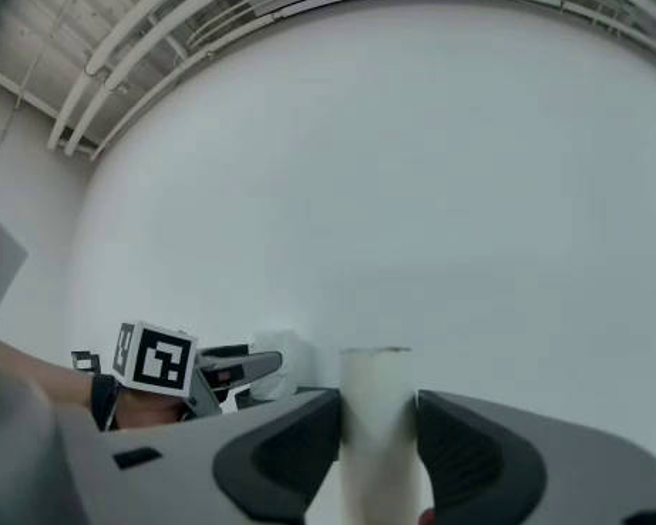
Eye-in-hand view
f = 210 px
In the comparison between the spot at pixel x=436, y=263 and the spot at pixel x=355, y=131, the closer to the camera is the spot at pixel x=436, y=263.
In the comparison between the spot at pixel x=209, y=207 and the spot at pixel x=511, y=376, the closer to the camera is the spot at pixel x=511, y=376.
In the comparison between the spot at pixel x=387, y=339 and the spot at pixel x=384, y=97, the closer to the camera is the spot at pixel x=387, y=339.
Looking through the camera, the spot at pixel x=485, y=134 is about 31.4 centimeters away.
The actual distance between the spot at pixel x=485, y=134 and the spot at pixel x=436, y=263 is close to 28.9 centimeters.
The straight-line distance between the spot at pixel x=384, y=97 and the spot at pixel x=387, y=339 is 50.4 centimeters.
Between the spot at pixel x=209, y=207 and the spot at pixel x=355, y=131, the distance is 37.0 centimeters.
